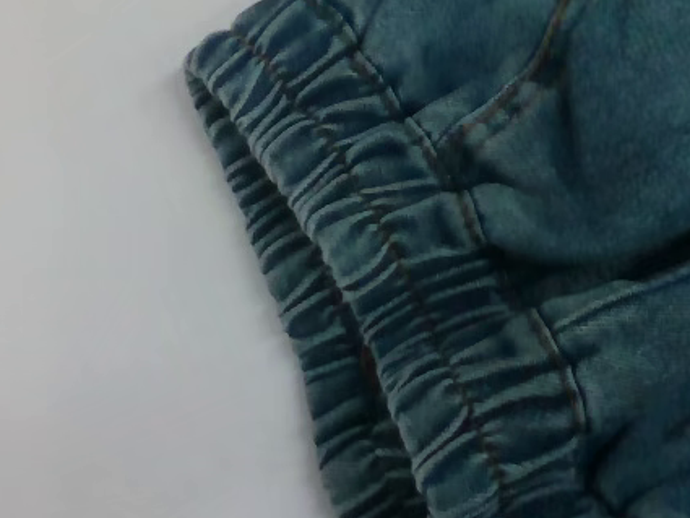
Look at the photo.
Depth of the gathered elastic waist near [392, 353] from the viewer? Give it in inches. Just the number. 9.5
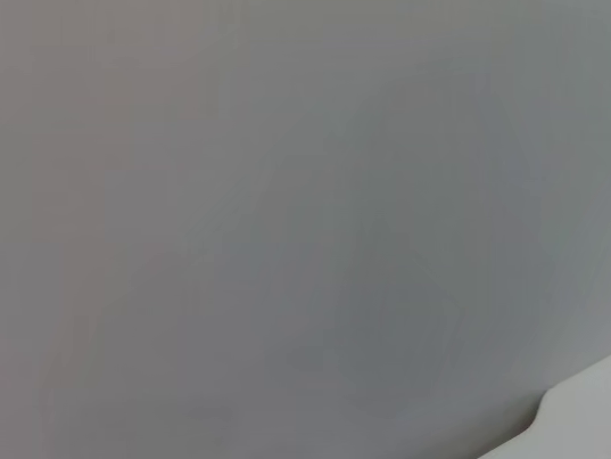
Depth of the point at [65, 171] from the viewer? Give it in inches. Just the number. 12.6
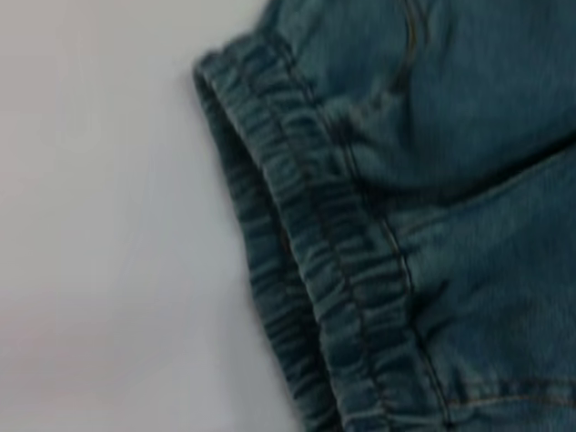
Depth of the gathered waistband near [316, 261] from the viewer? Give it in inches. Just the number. 9.1
